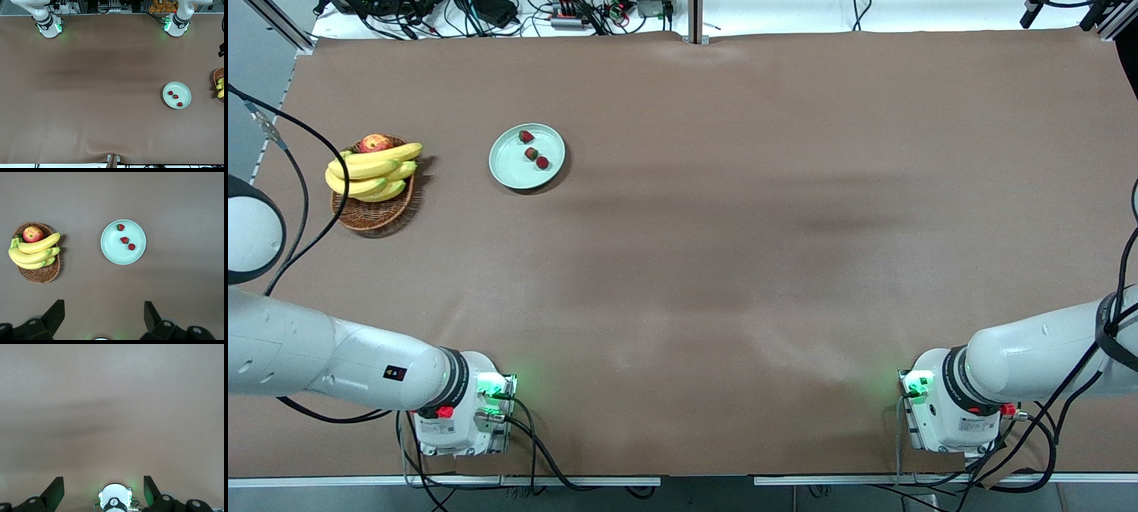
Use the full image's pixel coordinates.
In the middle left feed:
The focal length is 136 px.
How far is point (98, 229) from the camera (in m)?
0.616
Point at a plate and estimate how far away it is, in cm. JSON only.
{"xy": [114, 250], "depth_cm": 62.6}
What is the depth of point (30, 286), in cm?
66.8
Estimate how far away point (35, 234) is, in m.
0.553
